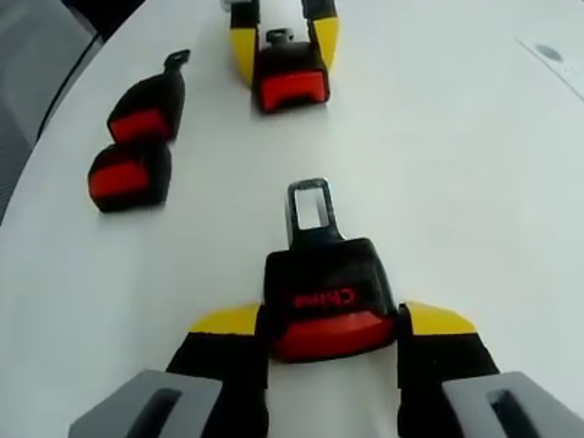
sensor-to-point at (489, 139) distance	17.1 cm
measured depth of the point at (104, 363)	12.3 cm
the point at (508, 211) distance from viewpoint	14.1 cm
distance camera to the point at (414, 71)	22.2 cm
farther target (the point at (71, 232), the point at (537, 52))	The point at (537, 52)
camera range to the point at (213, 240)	15.8 cm
